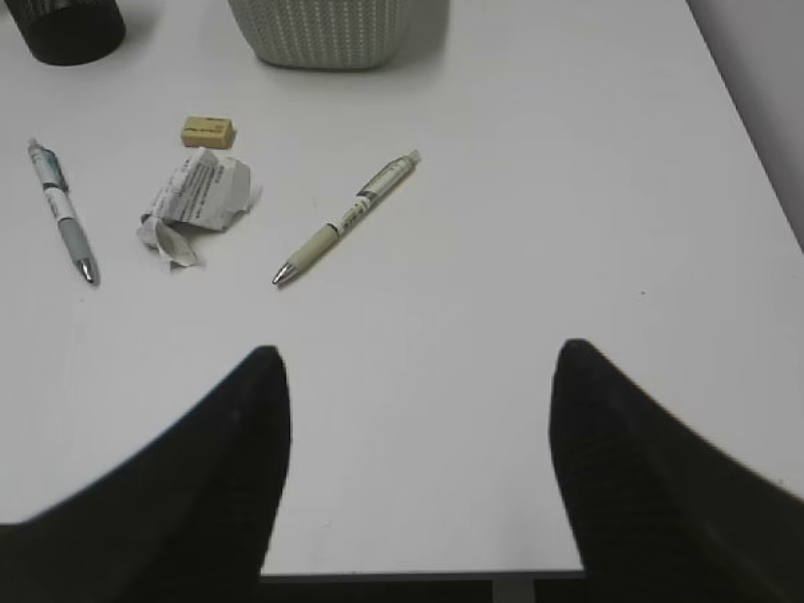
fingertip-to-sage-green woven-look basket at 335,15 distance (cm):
42
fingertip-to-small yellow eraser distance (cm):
41
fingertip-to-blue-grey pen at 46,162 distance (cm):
43
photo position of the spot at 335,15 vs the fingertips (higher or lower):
higher
